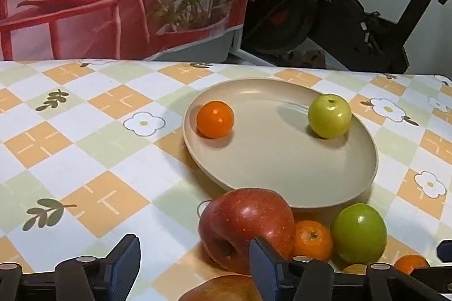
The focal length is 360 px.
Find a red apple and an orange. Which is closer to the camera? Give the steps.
Red apple: pixel (238, 216), depth ~ 22.3 cm
Orange: pixel (214, 122), depth ~ 34.1 cm
Comparison: 22.3 < 34.1
Closer: red apple
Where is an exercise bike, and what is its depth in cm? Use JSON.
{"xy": [286, 12], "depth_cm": 129.5}
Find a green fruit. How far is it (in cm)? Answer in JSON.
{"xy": [360, 236], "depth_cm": 23.7}
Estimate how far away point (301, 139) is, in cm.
36.8
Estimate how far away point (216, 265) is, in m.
0.26
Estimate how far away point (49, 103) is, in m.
0.40
